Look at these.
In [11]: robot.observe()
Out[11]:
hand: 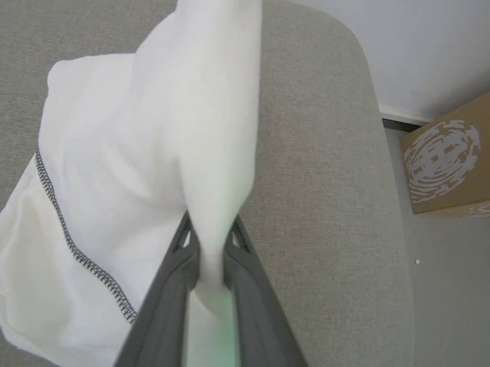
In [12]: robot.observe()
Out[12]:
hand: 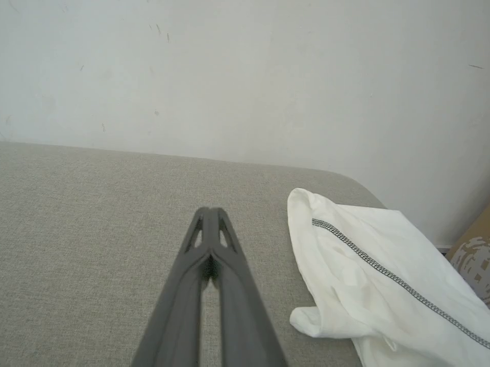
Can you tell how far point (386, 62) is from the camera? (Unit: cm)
54.5
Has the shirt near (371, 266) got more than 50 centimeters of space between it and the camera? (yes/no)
no
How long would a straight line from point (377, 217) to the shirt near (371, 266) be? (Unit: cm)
11.6
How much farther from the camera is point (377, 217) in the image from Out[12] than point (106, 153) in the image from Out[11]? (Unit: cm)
25.9
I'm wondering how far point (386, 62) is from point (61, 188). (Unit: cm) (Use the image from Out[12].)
63.2
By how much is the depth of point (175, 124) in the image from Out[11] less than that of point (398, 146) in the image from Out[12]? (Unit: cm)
58.2
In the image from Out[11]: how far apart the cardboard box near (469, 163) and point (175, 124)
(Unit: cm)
78.2
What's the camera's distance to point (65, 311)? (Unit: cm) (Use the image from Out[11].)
12.9
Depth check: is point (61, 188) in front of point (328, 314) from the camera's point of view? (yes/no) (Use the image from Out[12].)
no
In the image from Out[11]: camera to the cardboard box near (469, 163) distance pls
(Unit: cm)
63.7
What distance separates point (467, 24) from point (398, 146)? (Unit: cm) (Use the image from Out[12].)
27.0
